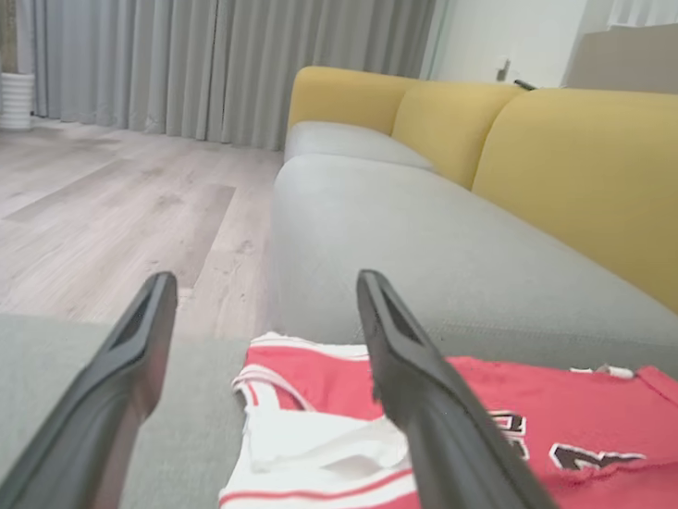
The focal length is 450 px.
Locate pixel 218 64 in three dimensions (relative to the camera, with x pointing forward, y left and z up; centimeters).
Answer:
(333.7, 91.6, 146.3)

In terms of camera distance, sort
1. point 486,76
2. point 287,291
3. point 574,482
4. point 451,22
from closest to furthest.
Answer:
1. point 574,482
2. point 287,291
3. point 486,76
4. point 451,22

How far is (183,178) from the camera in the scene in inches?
91.10

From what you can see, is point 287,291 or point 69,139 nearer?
point 287,291

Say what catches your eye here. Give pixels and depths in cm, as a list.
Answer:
- garment [596, 470]: 29.7 cm

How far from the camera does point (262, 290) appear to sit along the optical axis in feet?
4.25

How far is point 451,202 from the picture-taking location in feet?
3.63

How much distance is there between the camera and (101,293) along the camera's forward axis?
42.38 inches

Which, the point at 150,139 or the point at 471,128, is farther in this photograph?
the point at 150,139

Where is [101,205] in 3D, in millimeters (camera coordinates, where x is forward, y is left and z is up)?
(1668, 941, 194)

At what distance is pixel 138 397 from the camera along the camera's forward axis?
0.240 feet

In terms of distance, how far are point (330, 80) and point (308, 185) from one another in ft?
5.95

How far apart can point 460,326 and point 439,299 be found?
0.04m

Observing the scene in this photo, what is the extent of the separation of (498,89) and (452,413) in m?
1.85

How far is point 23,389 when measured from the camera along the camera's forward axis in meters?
0.28

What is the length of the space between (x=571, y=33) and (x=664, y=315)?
1.42m

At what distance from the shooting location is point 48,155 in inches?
86.95

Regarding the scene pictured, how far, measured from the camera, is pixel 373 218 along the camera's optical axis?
86.3cm
